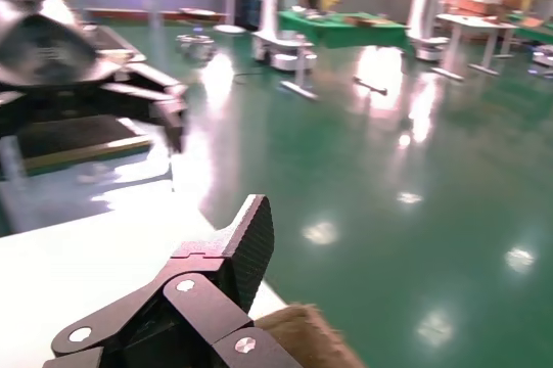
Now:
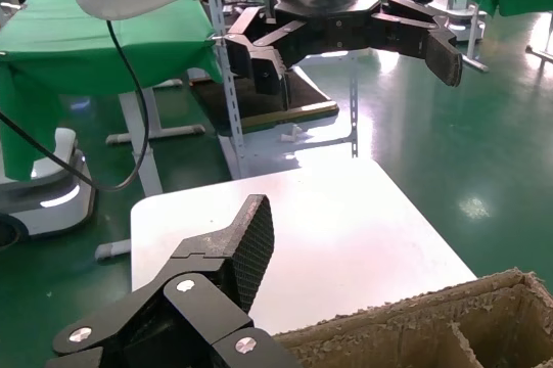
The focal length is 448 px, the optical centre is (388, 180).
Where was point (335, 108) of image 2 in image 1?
[147, 144]
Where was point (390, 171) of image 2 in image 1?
[221, 206]
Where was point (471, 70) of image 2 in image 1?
[302, 99]
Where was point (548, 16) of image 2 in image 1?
[373, 49]
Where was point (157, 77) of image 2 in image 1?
out of view
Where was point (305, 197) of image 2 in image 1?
[101, 248]
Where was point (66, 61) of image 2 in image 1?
out of view
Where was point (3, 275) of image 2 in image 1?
out of view
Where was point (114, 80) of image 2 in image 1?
out of view
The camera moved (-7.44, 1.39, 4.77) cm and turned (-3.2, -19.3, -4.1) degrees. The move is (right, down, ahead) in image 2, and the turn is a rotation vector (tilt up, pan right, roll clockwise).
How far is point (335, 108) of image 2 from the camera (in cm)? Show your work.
Same point in image 1: (147, 144)
Lens distortion: small
With the camera's turn undone = (147, 144) rotated by (3.2, 19.3, 4.1) degrees = (320, 113)
Disparity in x = 320 - 335 = -15 px
Pixels from centre = 320 - 388 = -68 px
Depth = (focal length × move right - pixels from centre × move ahead) / disparity = (448 × (-7.44) - (-68) × 4.77) / (-15) = (-3333.12 - (-324.36)) / (-15) = -3008.76 / (-15) = 200.6 cm
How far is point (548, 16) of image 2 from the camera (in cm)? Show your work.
Same point in image 1: (373, 49)
Lens distortion: small
With the camera's turn undone = (373, 49) rotated by (3.2, 19.3, 4.1) degrees = (541, 18)
Disparity in x = 541 - 548 = -7 px, too small to triangulate
Depth ≈ 556.5 cm
